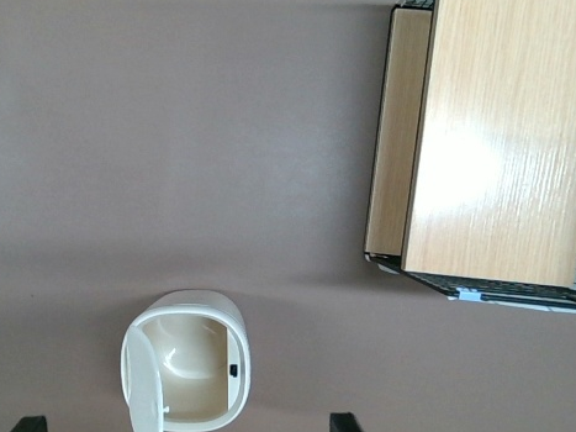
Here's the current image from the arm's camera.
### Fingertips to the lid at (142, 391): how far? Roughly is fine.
~33 centimeters

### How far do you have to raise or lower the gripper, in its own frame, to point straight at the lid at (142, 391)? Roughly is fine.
13 centimeters down

